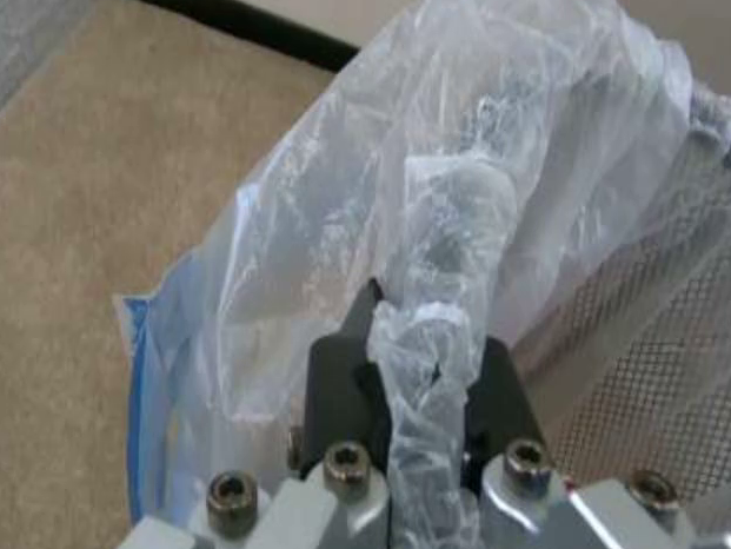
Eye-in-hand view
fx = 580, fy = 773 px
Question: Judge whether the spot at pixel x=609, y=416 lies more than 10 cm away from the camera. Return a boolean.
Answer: True

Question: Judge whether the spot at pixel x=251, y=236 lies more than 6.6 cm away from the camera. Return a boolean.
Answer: True

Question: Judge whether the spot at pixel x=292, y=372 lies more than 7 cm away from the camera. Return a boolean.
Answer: True

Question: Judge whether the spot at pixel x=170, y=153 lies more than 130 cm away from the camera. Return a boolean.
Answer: False

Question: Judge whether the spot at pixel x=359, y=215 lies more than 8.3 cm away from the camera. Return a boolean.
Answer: True

